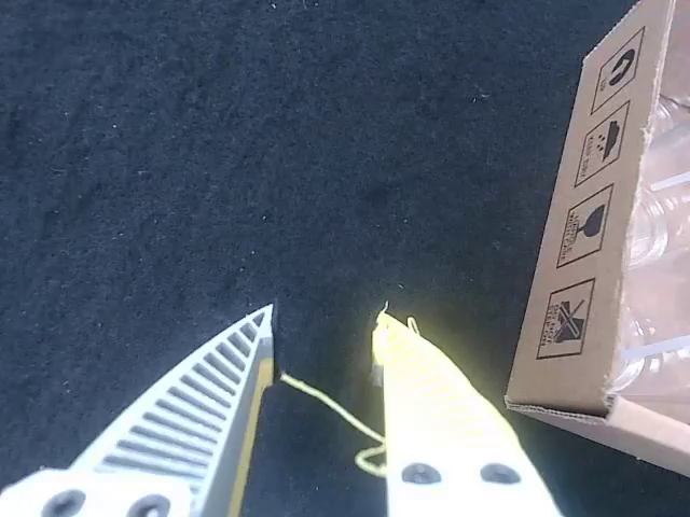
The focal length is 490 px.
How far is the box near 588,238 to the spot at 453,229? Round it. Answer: 4 centimeters.
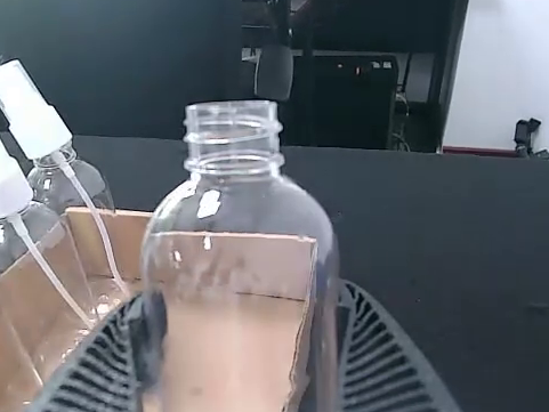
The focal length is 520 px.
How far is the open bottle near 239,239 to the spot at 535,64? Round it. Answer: 154 centimeters.
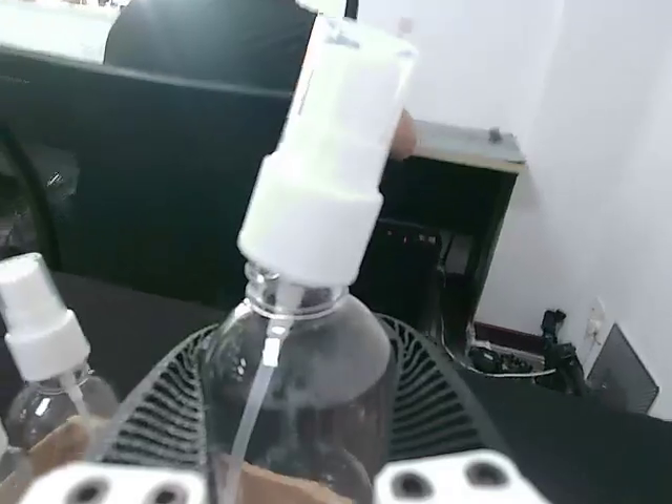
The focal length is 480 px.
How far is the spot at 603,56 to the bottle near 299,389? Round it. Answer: 155 centimeters.
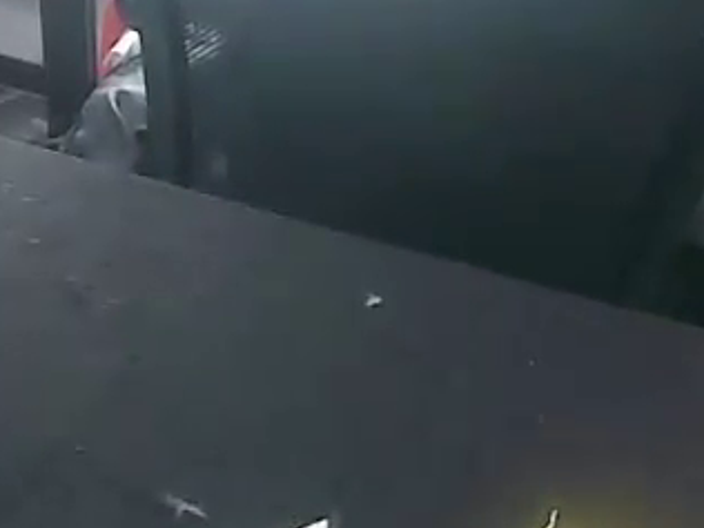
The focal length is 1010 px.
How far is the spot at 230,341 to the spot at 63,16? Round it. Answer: 136 centimeters.
